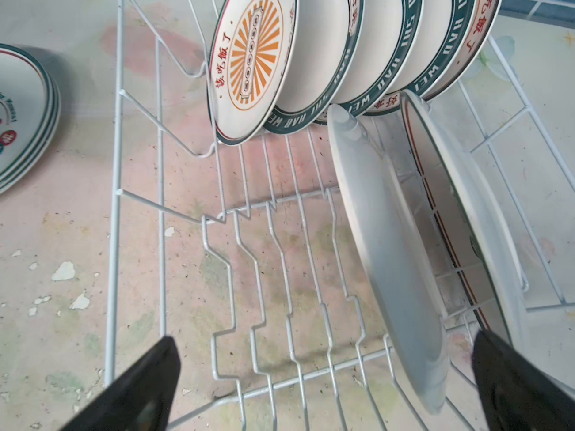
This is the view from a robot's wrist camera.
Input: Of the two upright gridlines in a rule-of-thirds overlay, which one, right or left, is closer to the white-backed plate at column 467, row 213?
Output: right
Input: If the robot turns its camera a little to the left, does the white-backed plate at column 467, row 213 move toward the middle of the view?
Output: no
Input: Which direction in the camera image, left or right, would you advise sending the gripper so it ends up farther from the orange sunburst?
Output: right
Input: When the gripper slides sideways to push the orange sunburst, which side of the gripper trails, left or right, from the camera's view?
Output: right
